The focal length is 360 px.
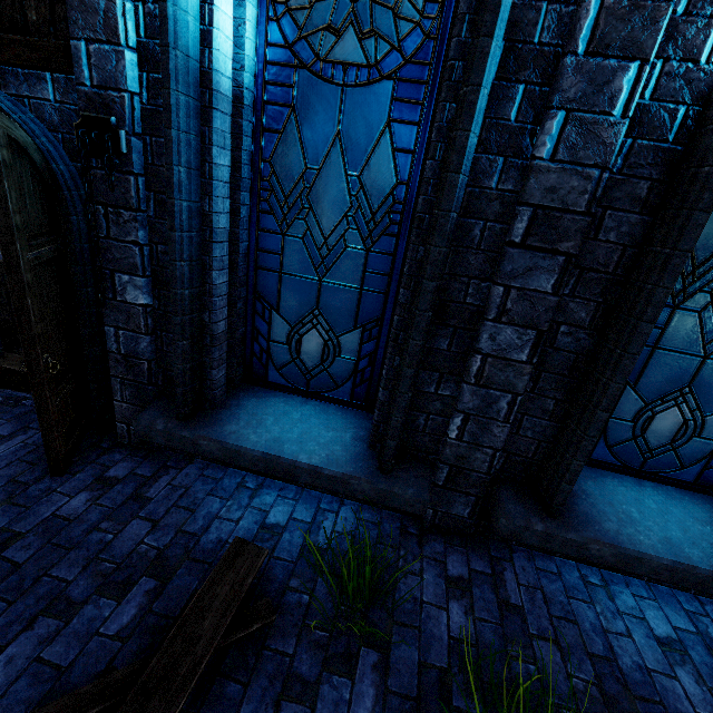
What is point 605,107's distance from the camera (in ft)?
6.24

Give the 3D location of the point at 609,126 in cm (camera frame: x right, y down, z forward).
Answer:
(137, -124, 193)

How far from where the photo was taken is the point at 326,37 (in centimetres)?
241

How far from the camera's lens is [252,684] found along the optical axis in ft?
6.41

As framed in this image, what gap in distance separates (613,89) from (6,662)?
173 inches

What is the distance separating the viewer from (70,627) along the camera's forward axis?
206 centimetres

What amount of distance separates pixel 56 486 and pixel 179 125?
9.63ft

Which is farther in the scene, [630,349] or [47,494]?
[47,494]

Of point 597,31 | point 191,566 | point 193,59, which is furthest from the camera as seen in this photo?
point 191,566

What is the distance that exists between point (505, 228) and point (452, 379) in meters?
1.09

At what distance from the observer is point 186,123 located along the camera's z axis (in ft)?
7.29

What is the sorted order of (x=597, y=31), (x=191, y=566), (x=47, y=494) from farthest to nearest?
(x=47, y=494) → (x=191, y=566) → (x=597, y=31)

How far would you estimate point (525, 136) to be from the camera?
2068 mm

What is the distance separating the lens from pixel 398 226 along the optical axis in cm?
275

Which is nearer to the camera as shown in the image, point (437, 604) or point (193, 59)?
point (193, 59)

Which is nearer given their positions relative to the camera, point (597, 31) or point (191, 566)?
point (597, 31)

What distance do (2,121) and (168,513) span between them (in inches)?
111

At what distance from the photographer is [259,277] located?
123 inches

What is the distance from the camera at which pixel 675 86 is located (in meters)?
1.87

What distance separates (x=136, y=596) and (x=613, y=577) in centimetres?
362

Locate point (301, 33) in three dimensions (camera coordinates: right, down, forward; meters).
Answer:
(-0.38, -2.20, 2.43)

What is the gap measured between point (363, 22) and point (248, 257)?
71.3 inches

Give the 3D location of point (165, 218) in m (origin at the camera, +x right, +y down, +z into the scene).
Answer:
(-1.43, -1.03, 2.66)
